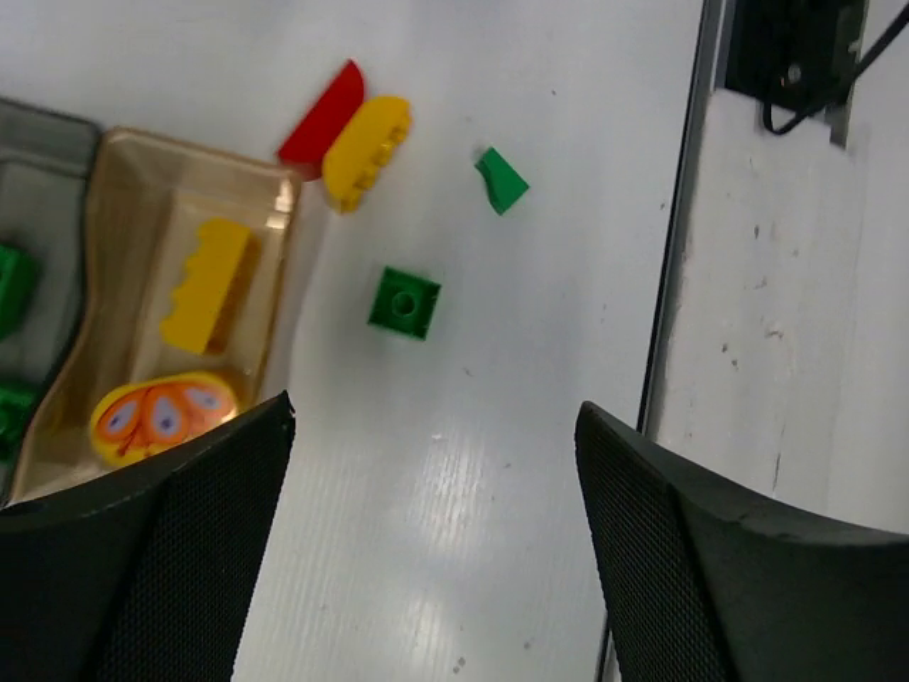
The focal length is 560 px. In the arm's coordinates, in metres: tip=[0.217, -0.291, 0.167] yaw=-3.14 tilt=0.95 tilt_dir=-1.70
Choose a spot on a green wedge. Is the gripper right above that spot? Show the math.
Green wedge: pixel (500, 181)
Where the gripper would land: (390, 393)
Offset right in the image ≈ 0.059 m
Offset up in the image ≈ 0.119 m
Image right, in the arm's axes = (cos(yaw), sin(yaw)) = (cos(-3.14), sin(-3.14)) = (-1.000, -0.002)
Image up, in the arm's axes = (-sin(yaw), cos(yaw)) = (0.002, -1.000)
Move = offset right · image right + offset up · image up = 0.059 · (-1.000, -0.002) + 0.119 · (0.002, -1.000) = (-0.059, -0.119) m
Goal = tip + move = (0.217, -0.291) + (-0.059, -0.119) = (0.158, -0.410) m
Length of the move = √((-0.059)² + (-0.119)²) = 0.133 m
Lined up (within 0.02 m)? 0.133 ≥ 0.02, so no
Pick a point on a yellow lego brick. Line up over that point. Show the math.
Yellow lego brick: pixel (212, 284)
Where the gripper would land: (390, 393)
Offset right in the image ≈ -0.086 m
Offset up in the image ≈ 0.050 m
Image right, in the arm's axes = (cos(yaw), sin(yaw)) = (cos(-3.14), sin(-3.14)) = (-1.000, -0.002)
Image up, in the arm's axes = (-sin(yaw), cos(yaw)) = (0.002, -1.000)
Move = offset right · image right + offset up · image up = -0.086 · (-1.000, -0.002) + 0.050 · (0.002, -1.000) = (0.086, -0.050) m
Goal = tip + move = (0.217, -0.291) + (0.086, -0.050) = (0.303, -0.341) m
Length of the move = √(0.086² + (-0.050)²) = 0.099 m
Lined up before the move (within 0.02 m)? 0.099 ≥ 0.02, so no
